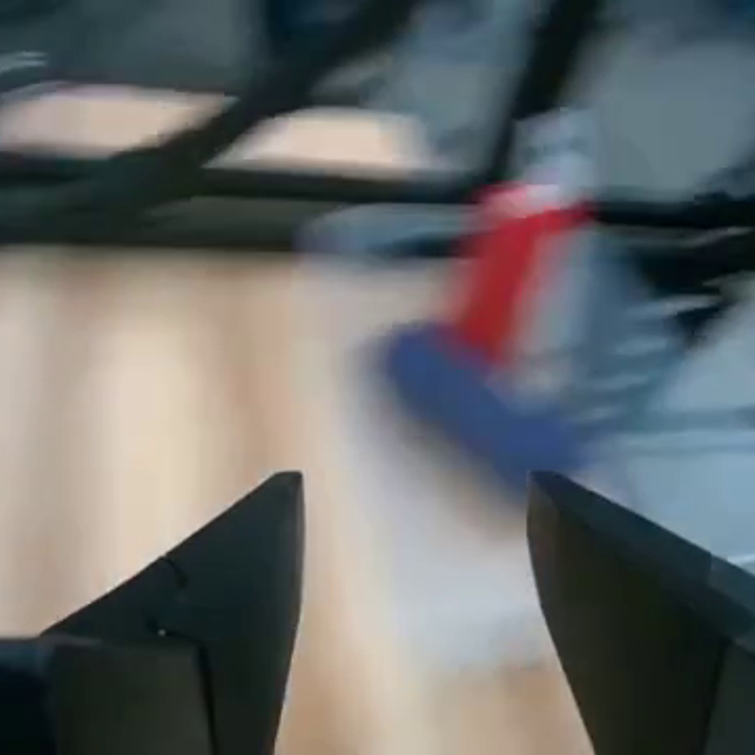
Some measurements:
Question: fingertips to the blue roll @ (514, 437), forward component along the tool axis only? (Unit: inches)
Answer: 8.0

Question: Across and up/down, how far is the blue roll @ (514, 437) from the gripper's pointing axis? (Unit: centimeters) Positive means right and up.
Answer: [6.2, -8.0]

